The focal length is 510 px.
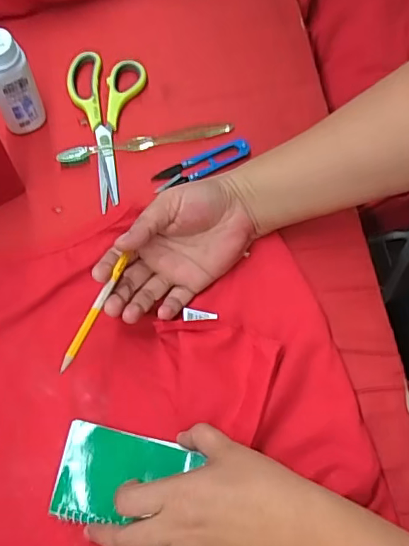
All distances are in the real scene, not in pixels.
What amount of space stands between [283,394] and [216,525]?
0.446ft

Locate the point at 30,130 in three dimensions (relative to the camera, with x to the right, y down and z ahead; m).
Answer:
(-0.183, -0.146, 0.538)

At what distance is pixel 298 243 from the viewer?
513 millimetres

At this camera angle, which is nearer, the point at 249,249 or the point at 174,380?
the point at 174,380

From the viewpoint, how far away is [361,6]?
702 mm

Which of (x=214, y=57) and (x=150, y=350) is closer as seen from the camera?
(x=150, y=350)

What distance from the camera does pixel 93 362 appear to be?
1.478 ft

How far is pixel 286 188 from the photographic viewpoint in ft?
1.487

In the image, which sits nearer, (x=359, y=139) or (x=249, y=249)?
(x=359, y=139)

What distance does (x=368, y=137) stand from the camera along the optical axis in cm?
41.4

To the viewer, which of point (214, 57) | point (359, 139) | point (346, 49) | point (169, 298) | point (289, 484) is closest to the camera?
point (289, 484)

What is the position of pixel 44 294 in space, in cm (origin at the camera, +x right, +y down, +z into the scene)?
(-15.2, 2.2, 47.1)

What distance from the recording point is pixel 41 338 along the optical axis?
459 mm

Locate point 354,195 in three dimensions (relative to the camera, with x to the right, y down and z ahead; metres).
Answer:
(0.122, -0.060, 0.442)

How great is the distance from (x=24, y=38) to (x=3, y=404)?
39.7 cm

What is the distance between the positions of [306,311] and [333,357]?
4.7cm

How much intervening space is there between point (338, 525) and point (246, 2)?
0.566 metres

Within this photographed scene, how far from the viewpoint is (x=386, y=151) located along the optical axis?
412 mm

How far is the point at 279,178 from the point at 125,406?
24.1 centimetres

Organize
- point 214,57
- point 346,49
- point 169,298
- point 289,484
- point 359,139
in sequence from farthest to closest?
point 346,49, point 214,57, point 169,298, point 359,139, point 289,484

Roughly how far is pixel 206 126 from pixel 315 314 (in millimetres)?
231

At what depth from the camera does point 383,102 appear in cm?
41.1

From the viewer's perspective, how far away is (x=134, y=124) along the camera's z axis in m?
0.546
